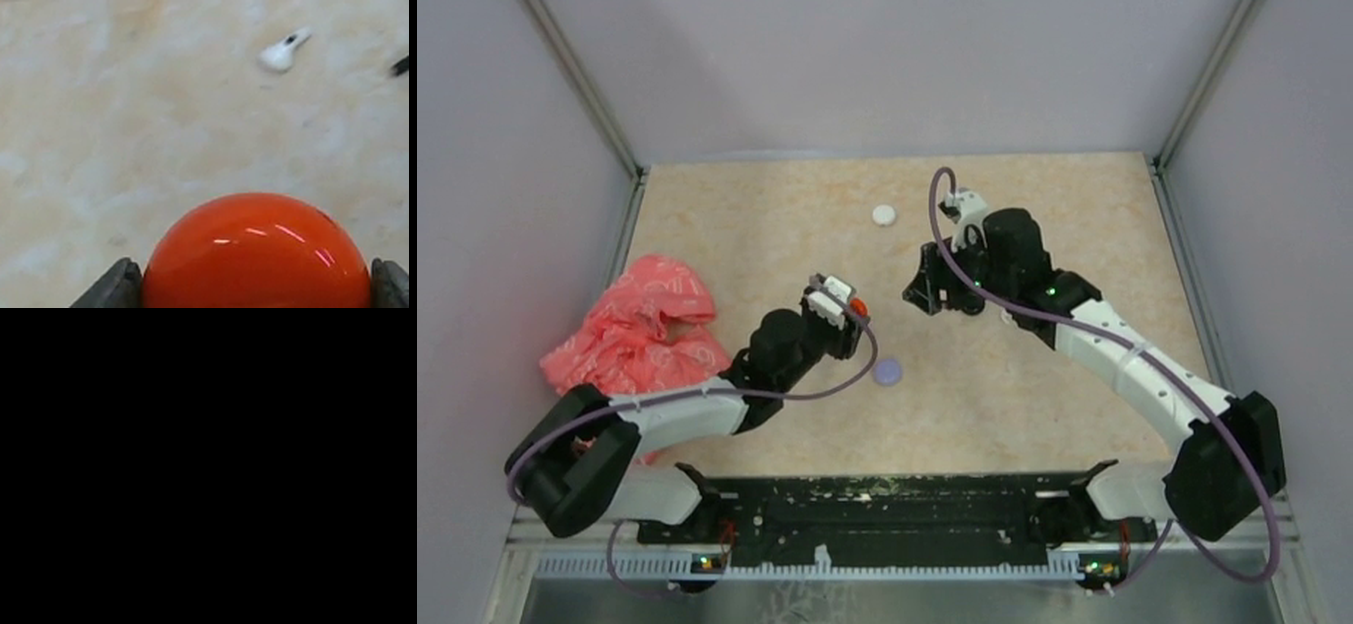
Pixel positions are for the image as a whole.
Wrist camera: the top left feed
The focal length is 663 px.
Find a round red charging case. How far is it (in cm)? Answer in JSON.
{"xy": [257, 303], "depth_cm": 13.0}
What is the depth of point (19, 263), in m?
0.296
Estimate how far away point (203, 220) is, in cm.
13.3
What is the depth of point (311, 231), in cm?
13.2
